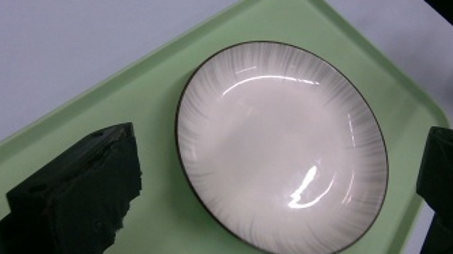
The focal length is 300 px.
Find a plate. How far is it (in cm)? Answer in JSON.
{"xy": [282, 147], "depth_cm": 25.5}
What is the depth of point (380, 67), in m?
0.352
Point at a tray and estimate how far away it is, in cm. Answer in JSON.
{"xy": [159, 249], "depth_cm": 19.9}
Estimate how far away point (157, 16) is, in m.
0.282
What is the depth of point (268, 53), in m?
0.270
